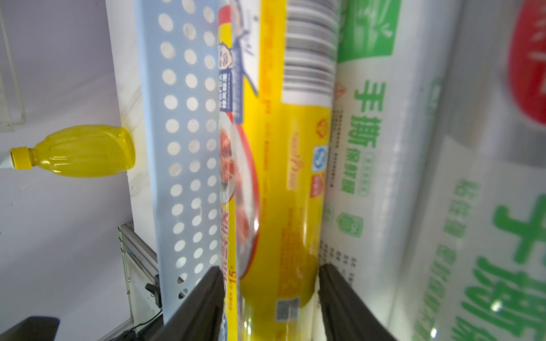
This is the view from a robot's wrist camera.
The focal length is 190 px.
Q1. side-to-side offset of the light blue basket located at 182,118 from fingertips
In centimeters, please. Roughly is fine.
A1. Left: 7 centimetres.

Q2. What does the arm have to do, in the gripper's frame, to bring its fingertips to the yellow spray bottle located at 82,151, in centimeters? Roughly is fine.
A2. In the end effector's own frame, reaching the yellow spray bottle located at 82,151 takes a move of 31 centimetres to the left, 3 centimetres down and 23 centimetres forward.

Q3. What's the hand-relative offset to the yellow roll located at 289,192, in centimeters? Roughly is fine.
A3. Right: 1 centimetre / up: 5 centimetres / forward: 0 centimetres.

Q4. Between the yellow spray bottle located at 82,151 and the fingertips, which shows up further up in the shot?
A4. In the shot, the yellow spray bottle located at 82,151 appears further up.

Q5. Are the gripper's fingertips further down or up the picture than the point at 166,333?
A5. The gripper's fingertips are further up in the picture.

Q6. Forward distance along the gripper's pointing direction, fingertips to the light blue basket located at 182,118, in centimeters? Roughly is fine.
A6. 8 centimetres.

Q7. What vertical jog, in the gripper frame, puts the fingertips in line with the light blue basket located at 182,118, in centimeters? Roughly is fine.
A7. Up: 5 centimetres.

